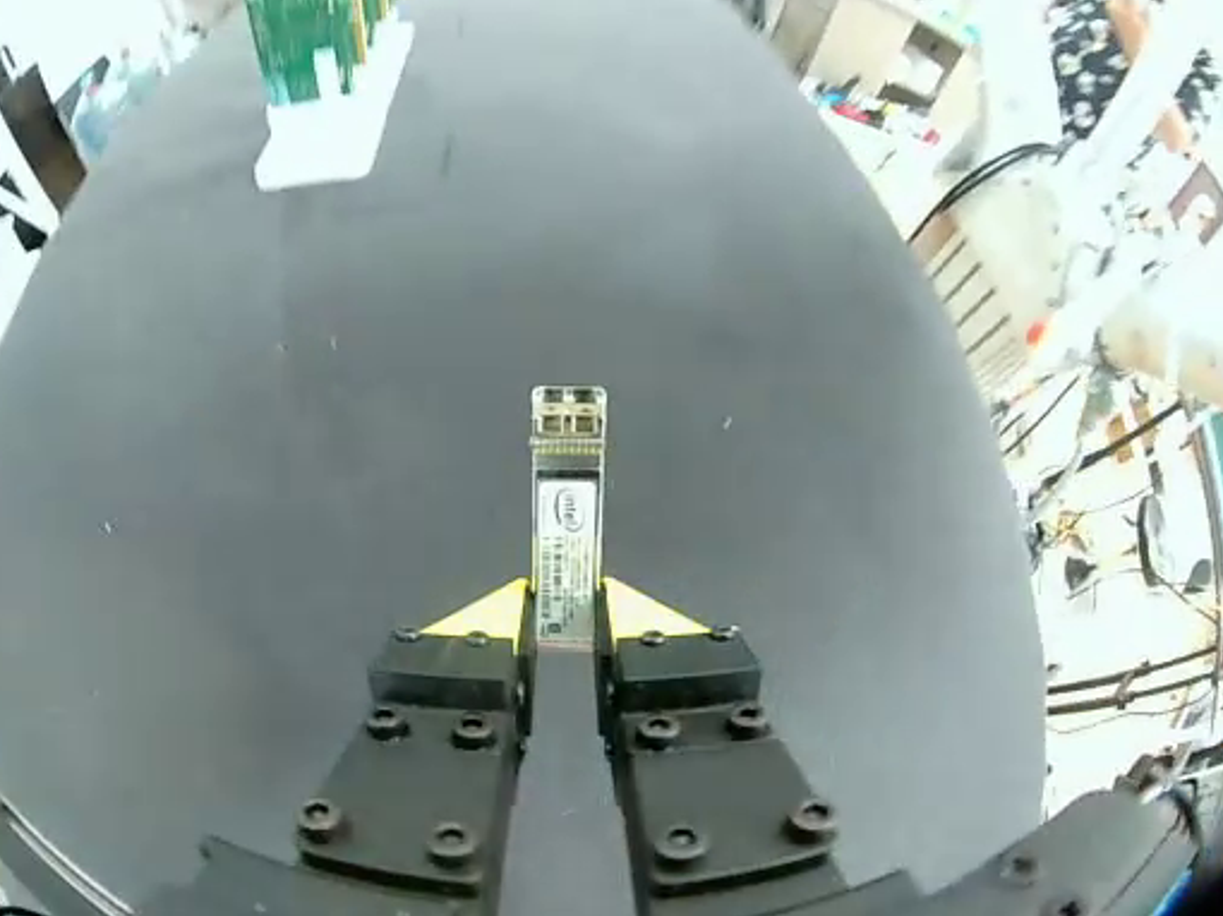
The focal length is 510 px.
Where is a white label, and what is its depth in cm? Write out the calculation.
Location: (564, 502)
Endpoints: (535, 563), (595, 563)
Size in the image = 595 - 535 = 60 px
Real size ≈ 1.3 cm
Distance = focal length * real size / size in the image = 510 * 1.3 / 60 = 11.1 cm
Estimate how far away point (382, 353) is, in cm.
21.1
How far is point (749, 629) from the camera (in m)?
0.171
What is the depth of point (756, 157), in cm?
31.9
